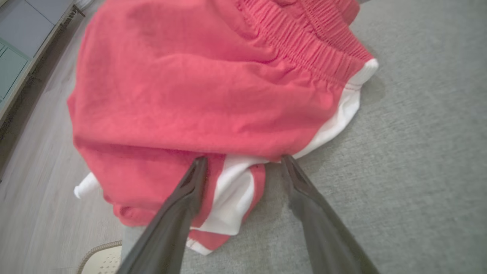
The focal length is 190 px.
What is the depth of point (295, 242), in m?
0.10
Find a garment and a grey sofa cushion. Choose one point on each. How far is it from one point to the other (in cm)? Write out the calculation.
Garment: at (198, 83), depth ~ 9.6 cm
Grey sofa cushion: at (411, 159), depth ~ 9.4 cm
Difference across the image ~ 11.8 cm
Depth difference = 9.6 - 9.4 = 0.2 cm
Straight-line distance = sqrt(difference across the image**2 + depth difference**2) = sqrt(11.8**2 + 0.2**2) = 11.8 cm
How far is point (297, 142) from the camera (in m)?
0.10
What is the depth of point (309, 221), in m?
0.07
